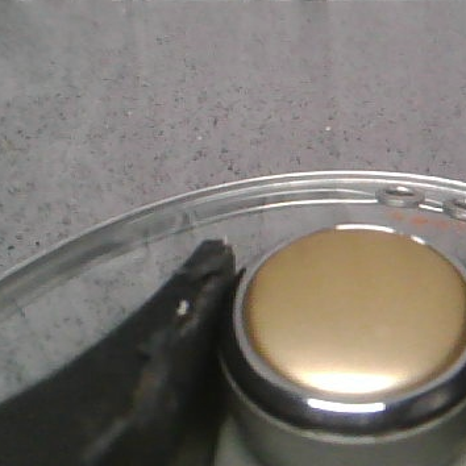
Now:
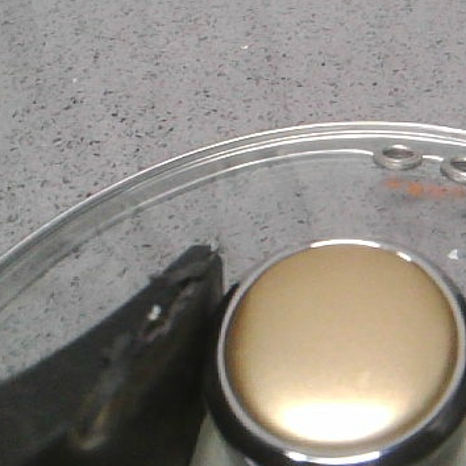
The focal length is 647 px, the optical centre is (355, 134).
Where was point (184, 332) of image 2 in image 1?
on the gripper
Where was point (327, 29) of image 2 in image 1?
[392, 122]
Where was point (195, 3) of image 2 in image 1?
[290, 88]
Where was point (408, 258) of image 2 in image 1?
moved
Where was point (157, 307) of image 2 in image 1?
on the gripper
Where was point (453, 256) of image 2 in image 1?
out of view
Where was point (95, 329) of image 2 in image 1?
on the gripper
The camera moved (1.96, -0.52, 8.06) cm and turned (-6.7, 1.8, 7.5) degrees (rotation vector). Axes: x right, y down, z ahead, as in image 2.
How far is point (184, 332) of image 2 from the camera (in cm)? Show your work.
In image 1: it moves with the camera, so can't triangulate
Depth: about 9.0 cm
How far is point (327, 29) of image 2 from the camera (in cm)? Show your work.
In image 1: (392, 122)
Lens distortion: small
With the camera's turn undone = (392, 122) rotated by (6.7, -1.8, -7.5) degrees = (365, 43)
Parallax in x = 365 - 327 = 38 px
Pixels from centre = 365 - 355 = 10 px
Depth = (focal length * move right - pixels from centre * move ahead) / parallax = (647 * 1.96 - 10 * 8.06) / 38 = (1268.12 - 80.6) / 38 = 1187.52 / 38 = 31.3 cm
